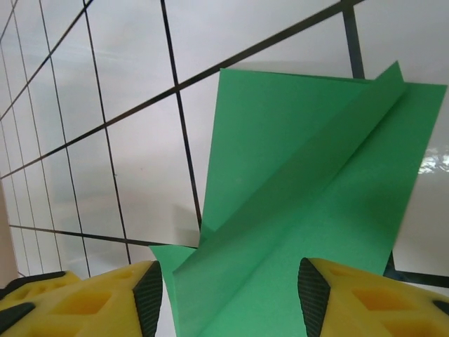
What lateral and vertical jog brings the TCP onto the line toward the green paper @ <295, 196>? Measure in centimetres.
The move is 2.7 cm to the right and 1.1 cm up.

The green paper @ <295, 196> — how far ahead of the fingertips along the approach axis? Measure in centimetres.
Around 3.1 cm to go.

